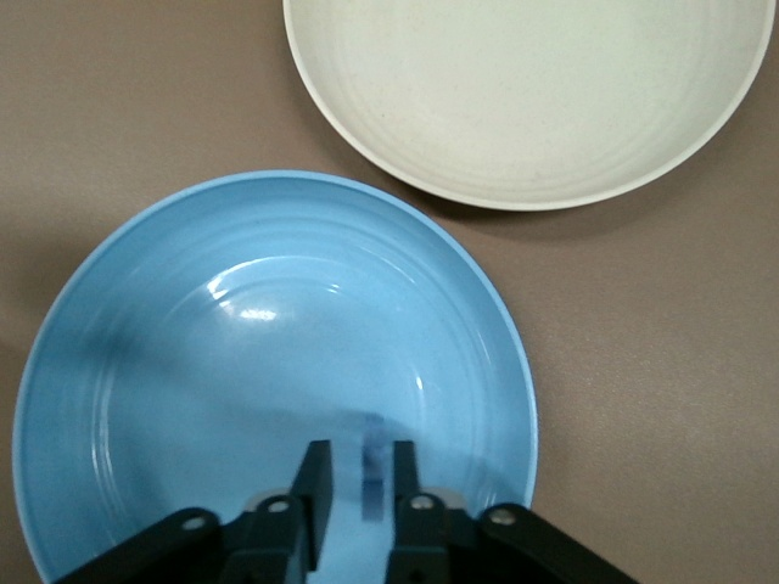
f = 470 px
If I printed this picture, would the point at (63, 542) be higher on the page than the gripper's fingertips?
no
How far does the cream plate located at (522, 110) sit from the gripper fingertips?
0.164m
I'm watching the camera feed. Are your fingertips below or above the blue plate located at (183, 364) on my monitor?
below
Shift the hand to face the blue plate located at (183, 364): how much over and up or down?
left 0.079m, up 0.025m
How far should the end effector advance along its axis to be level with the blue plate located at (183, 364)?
0.042m
